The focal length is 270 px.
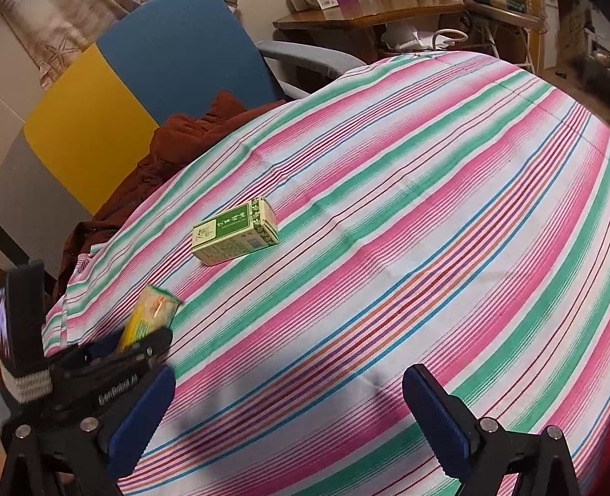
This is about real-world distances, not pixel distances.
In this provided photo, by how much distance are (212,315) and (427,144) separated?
250mm

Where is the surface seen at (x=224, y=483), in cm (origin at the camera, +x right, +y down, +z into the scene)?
(-5.4, 16.2, 13.2)

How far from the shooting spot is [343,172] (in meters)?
0.245

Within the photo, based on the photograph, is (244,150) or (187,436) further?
(244,150)

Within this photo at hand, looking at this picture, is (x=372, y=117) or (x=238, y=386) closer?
(x=238, y=386)

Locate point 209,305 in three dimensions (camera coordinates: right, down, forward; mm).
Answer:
(-81, 48, 218)

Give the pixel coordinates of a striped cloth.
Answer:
(378, 239)

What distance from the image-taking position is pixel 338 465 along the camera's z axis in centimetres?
12.3

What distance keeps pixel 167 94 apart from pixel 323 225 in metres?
0.730

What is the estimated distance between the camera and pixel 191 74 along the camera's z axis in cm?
63.2

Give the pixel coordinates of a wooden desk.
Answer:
(378, 15)

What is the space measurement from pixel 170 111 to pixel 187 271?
0.667 m

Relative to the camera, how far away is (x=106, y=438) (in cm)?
4.7

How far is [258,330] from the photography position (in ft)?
0.631

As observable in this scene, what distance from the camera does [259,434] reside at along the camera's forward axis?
0.148m

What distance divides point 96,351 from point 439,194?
327 mm

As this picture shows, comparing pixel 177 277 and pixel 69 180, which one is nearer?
pixel 177 277

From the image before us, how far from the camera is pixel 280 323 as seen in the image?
190mm

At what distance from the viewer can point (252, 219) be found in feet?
0.692
